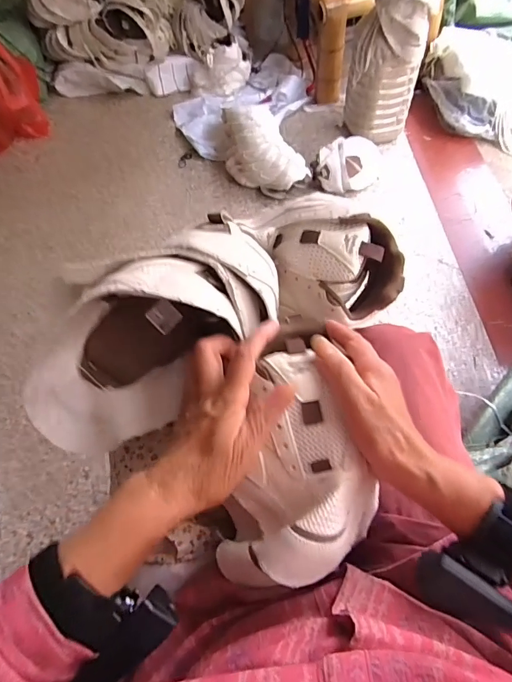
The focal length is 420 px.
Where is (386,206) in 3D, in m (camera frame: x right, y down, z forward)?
(0.389, -0.397, 1.223)

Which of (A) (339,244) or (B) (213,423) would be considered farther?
(A) (339,244)

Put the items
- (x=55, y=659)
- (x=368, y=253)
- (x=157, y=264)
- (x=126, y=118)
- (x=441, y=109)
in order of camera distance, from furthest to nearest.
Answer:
(x=126, y=118)
(x=441, y=109)
(x=368, y=253)
(x=157, y=264)
(x=55, y=659)

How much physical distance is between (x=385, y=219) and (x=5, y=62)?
4.210 feet

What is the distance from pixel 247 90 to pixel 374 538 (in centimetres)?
158.7

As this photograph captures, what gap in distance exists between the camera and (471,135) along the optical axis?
1348 millimetres

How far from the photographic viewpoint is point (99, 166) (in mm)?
1397

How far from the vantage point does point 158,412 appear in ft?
1.317

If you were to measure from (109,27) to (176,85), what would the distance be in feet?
1.044

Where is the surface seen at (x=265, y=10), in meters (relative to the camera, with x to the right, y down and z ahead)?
(0.046, -1.421, 1.806)

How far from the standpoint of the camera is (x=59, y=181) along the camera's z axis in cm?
135.4

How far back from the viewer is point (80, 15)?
1.507m

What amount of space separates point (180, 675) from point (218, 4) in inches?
76.33

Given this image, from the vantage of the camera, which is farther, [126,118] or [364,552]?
[126,118]

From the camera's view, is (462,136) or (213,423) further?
(462,136)

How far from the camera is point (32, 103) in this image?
4.688ft

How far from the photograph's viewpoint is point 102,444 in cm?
40.7

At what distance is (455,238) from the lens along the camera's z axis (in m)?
1.176

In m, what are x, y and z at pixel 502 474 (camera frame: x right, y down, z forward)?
(0.383, 0.207, 0.630)

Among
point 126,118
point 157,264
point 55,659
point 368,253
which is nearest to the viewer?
point 55,659

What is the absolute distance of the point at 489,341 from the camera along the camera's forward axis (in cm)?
96.9

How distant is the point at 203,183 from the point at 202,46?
0.732 meters

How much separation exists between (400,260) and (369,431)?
191 mm
